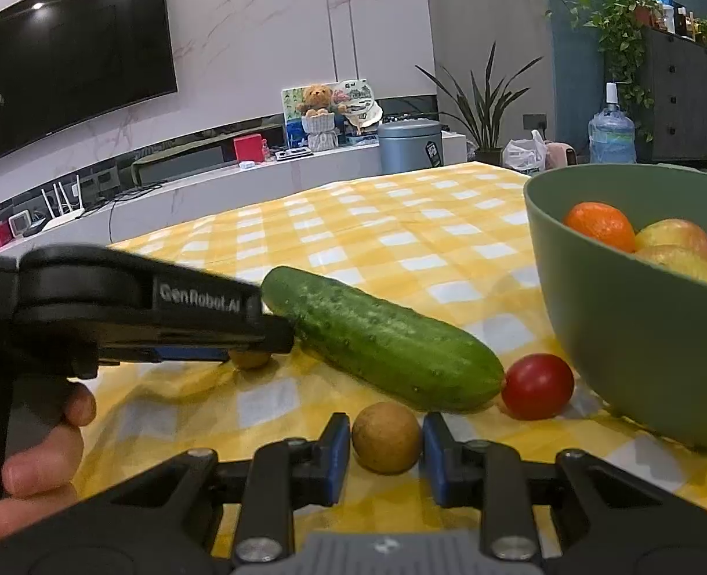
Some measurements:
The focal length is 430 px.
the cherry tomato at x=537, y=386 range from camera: 15.1 cm
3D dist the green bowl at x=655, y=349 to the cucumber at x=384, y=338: 10.3 cm
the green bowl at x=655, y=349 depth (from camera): 10.8 cm
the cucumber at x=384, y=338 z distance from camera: 17.5 cm
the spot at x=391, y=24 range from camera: 176.4 cm
